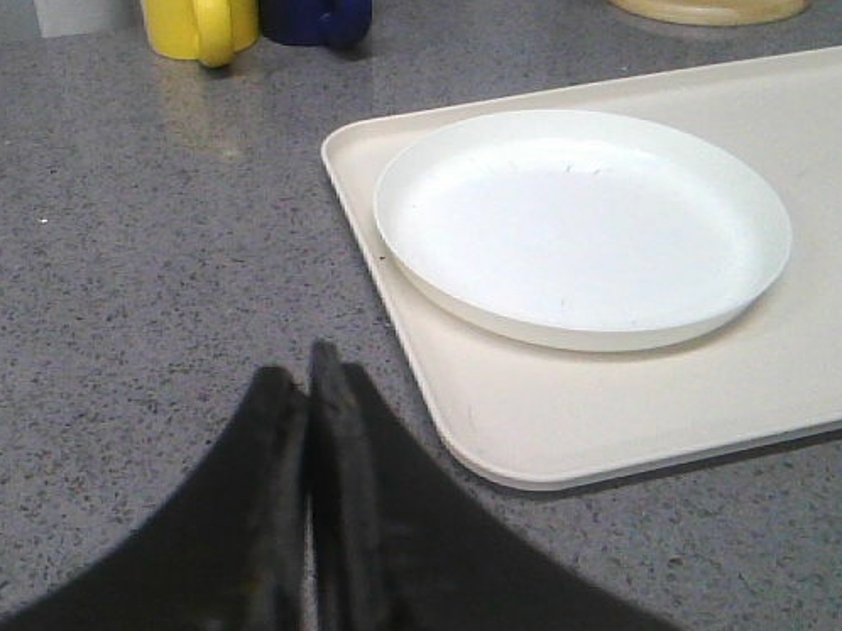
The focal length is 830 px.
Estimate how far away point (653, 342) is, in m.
0.334
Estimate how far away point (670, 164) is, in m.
0.441
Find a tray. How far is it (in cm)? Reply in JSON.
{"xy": [535, 417], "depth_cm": 31.7}
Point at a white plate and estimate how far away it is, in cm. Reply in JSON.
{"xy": [580, 230], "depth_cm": 40.8}
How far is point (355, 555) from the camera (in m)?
0.081
